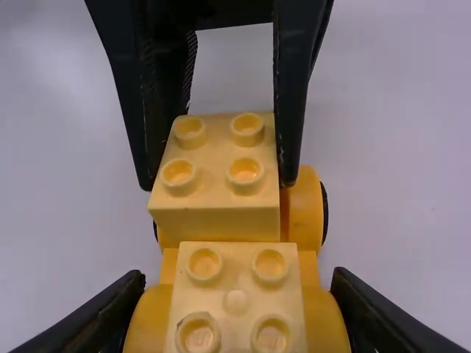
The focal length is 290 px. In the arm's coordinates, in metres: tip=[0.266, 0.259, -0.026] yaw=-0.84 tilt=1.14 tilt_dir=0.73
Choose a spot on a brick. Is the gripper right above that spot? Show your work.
Brick: pixel (213, 213)
Spot straight below the gripper: (238, 285)
Error right in the picture ~ -0.005 m
Error up in the picture ~ 0.006 m
Picture right, in the arm's axes = (cos(yaw), sin(yaw)) = (cos(-0.84), sin(-0.84)) = (0.667, -0.745)
Picture up, in the arm's axes = (-sin(yaw), cos(yaw)) = (0.745, 0.667)
Move = error right * picture right + error up * picture up = -0.005 * (0.667, -0.745) + 0.006 * (0.745, 0.667) = (0.001, 0.008) m
Target = tip + move = (0.266, 0.259) + (0.001, 0.008) = (0.267, 0.267) m
Distance to move = sqrt(0.001**2 + 0.008**2) = 0.008 m
Lined up (within 0.02 m)? 0.008 < 0.02, so yes
